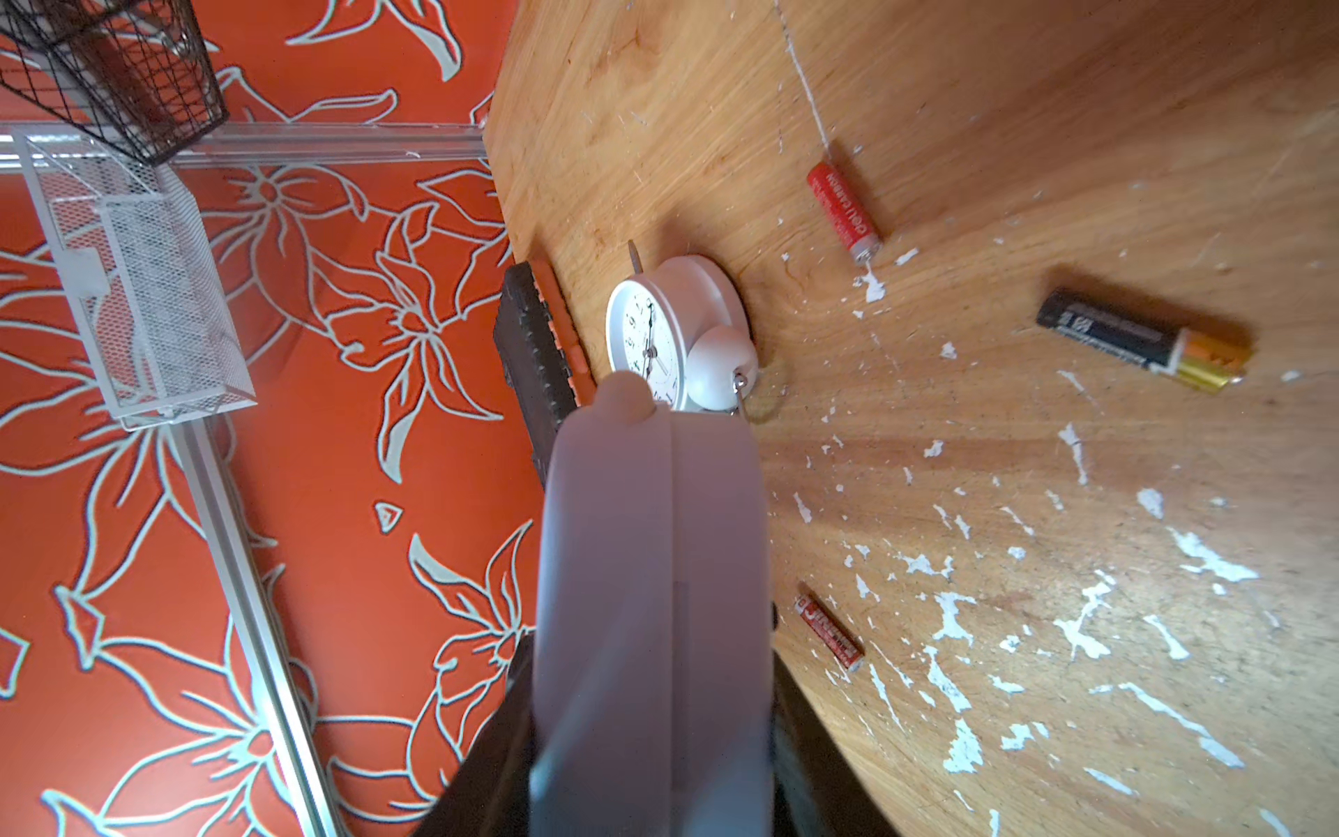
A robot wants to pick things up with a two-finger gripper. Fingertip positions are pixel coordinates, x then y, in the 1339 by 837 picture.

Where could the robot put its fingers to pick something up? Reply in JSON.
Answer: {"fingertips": [[826, 234], [881, 180]]}

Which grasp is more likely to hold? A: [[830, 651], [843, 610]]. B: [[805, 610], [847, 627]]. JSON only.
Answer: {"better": "A", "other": "slips"}

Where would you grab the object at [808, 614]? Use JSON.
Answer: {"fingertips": [[821, 645], [831, 593]]}

